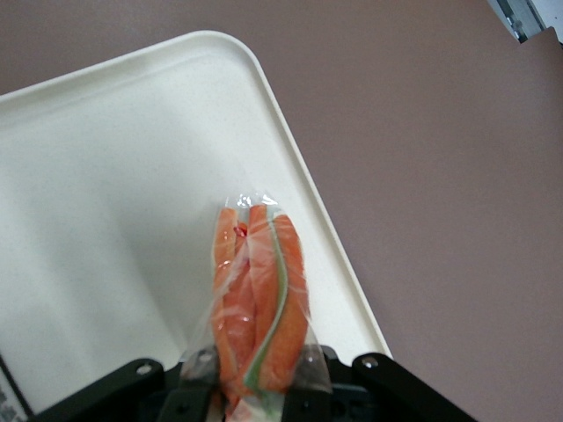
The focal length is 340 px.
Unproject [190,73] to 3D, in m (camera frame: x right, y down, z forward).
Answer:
(-0.062, -0.091, 0.222)

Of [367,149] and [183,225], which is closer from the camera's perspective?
[183,225]

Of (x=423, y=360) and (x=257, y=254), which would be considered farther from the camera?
(x=423, y=360)

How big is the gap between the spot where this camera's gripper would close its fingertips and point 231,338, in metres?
0.035

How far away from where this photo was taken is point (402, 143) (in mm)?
244

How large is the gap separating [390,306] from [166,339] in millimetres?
147

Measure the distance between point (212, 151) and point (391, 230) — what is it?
13.3cm

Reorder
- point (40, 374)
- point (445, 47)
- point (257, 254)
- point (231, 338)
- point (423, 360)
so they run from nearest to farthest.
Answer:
1. point (231, 338)
2. point (257, 254)
3. point (40, 374)
4. point (423, 360)
5. point (445, 47)

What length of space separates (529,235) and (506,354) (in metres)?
0.091

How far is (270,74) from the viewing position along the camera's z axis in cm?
23.1

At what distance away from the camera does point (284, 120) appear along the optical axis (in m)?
0.228

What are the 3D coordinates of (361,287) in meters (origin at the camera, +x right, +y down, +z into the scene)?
(0.052, 0.052, 0.230)

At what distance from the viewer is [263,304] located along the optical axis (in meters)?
0.129

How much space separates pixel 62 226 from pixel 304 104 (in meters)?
0.172

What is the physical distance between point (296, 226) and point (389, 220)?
6.7 centimetres

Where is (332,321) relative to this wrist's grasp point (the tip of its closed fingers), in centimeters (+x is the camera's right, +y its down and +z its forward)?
(4.1, 1.9, 6.8)

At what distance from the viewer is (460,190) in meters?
0.249

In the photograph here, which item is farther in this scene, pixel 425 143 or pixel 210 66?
pixel 425 143

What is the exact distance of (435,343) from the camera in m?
0.236

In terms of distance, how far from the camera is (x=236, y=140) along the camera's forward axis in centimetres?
22.3

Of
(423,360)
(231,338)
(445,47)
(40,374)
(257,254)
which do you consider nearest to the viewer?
(231,338)

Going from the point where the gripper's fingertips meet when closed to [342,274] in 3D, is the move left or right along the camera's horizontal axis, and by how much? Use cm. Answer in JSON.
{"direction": "right", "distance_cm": 4.8}

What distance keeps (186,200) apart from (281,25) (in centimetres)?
13.8

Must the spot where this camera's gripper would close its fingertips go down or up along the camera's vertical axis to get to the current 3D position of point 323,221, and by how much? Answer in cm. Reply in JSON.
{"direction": "up", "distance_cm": 4.6}

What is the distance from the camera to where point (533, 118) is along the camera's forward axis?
26.6 cm

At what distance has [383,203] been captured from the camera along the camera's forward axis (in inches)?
9.35

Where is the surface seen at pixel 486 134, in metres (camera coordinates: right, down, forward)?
(0.154, -0.059, 0.257)
